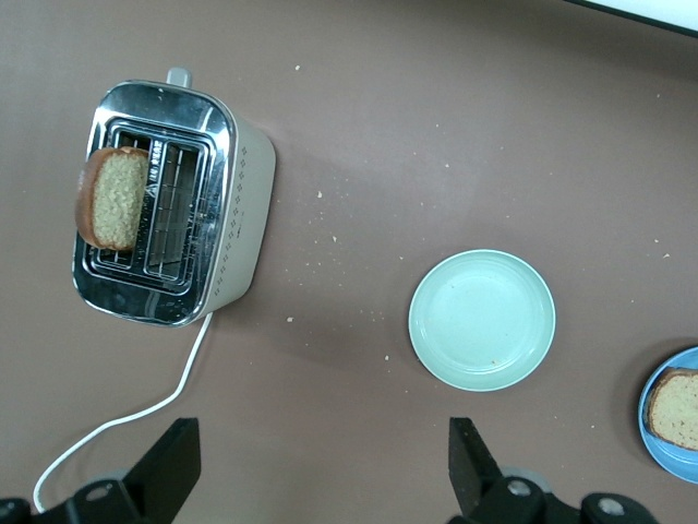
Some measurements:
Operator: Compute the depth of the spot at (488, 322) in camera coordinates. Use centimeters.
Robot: 59.2 centimeters.
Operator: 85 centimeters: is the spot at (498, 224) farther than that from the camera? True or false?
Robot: False.
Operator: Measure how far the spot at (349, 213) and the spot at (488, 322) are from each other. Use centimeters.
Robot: 24.7 centimeters.
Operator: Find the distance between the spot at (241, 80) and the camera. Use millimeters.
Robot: 589 millimeters.
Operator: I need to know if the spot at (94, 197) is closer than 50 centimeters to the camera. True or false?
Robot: True.
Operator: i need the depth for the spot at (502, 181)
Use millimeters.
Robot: 578 millimeters.
